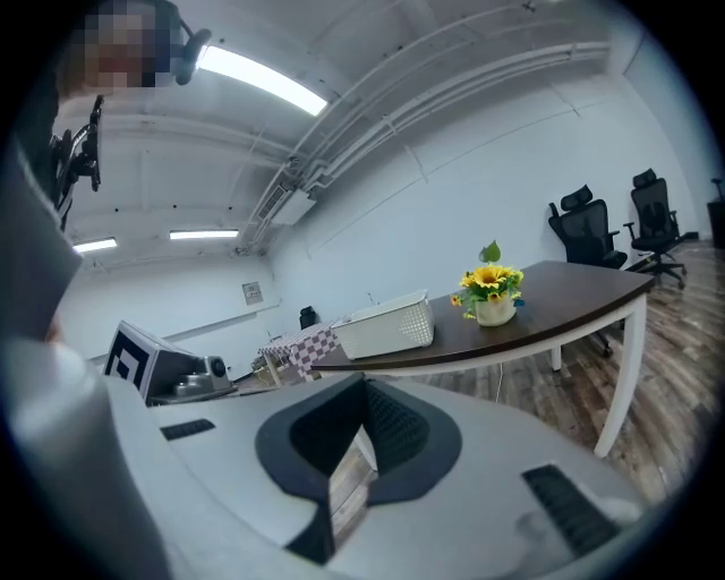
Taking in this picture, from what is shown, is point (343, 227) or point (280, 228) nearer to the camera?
point (343, 227)

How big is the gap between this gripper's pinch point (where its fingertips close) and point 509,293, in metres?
0.487

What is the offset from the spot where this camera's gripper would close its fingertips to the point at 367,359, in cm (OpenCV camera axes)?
(1.7, 19.6, 44.7)

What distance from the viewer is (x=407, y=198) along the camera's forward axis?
6.996 feet

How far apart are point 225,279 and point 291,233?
6.324 feet

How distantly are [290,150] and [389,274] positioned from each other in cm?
246.6

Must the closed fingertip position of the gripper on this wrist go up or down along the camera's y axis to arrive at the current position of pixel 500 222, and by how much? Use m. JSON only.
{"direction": "up", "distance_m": 0.763}

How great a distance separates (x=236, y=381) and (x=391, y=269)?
400.6 centimetres

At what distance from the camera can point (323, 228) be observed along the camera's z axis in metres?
3.072

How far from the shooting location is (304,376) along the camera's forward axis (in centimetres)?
140.0

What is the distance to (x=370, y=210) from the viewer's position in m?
2.468

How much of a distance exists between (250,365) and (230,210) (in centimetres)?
319.3

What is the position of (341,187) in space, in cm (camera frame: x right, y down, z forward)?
(-39.5, -169.2, 269.3)

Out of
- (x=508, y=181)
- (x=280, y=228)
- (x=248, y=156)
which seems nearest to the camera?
(x=508, y=181)

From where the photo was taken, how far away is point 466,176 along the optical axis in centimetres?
166.0

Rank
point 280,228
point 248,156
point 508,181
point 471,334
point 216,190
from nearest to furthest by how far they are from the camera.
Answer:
point 471,334 → point 508,181 → point 248,156 → point 216,190 → point 280,228

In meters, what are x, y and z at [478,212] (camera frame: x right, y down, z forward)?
(1.313, -0.849, 1.676)

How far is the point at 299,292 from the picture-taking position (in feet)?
12.527

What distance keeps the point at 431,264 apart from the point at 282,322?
155.02 inches

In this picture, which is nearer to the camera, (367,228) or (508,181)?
(508,181)

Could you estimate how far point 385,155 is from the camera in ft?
7.093

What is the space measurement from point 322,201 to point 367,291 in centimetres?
190.2

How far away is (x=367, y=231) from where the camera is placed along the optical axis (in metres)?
2.569

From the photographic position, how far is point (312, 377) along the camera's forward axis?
4.735 ft

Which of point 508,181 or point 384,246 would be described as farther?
point 384,246

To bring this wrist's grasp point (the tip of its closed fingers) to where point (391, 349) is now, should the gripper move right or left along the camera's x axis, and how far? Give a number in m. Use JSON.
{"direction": "right", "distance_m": 0.092}

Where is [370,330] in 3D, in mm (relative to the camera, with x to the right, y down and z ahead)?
(21, 141, 537)
